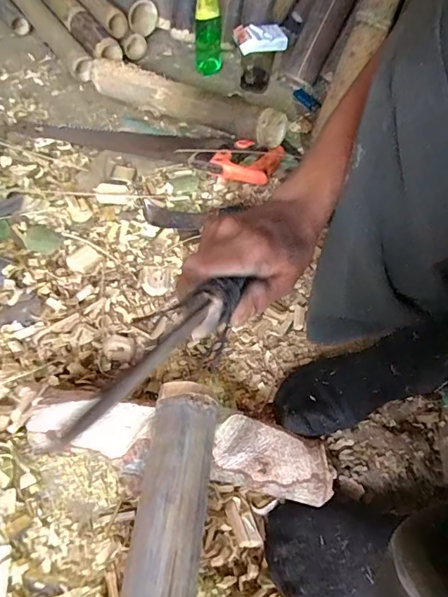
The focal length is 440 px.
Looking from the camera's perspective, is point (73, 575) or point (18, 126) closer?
point (73, 575)

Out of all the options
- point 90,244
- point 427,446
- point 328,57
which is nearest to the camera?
point 427,446

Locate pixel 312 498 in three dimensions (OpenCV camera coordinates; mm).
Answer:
(93, 210, 453)

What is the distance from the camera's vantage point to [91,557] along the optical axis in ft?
1.518

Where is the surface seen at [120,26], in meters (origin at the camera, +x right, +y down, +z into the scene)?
(-0.209, -0.555, 0.923)

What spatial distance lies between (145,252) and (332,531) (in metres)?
0.460

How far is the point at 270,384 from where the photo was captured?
1.868ft

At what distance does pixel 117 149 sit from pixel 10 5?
52.7 centimetres

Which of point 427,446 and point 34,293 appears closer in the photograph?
point 427,446

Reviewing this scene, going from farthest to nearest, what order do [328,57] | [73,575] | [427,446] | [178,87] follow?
1. [328,57]
2. [178,87]
3. [427,446]
4. [73,575]

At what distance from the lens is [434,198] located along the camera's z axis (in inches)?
13.28

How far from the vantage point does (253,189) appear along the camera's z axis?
77.3 centimetres

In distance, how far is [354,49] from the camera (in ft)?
2.351

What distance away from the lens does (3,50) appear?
3.279ft

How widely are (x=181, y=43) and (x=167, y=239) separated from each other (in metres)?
0.583

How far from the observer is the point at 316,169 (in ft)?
1.294

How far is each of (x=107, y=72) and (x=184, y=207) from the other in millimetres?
351

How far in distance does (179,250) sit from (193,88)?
0.333 meters

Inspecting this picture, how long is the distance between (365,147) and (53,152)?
0.656 meters

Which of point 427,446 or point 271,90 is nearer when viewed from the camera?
point 427,446

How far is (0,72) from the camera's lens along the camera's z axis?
966 millimetres

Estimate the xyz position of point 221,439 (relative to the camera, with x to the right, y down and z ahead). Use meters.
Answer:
(-0.002, 0.154, 0.477)

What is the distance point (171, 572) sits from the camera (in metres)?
0.362
